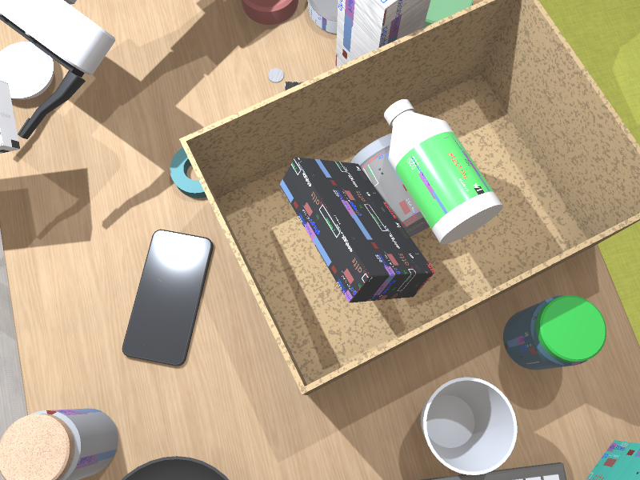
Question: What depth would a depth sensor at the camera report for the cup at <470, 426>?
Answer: 64.9 cm

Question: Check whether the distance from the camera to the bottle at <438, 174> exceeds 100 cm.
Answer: no

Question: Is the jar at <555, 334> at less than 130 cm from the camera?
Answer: yes

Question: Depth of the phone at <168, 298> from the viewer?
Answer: 68.3 cm

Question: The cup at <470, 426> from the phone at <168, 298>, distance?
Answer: 36.6 cm

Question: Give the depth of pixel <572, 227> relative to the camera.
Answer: 70.7 cm

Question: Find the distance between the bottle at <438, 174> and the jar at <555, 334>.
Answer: 18.7 cm

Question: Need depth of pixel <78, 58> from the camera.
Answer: 53.4 cm

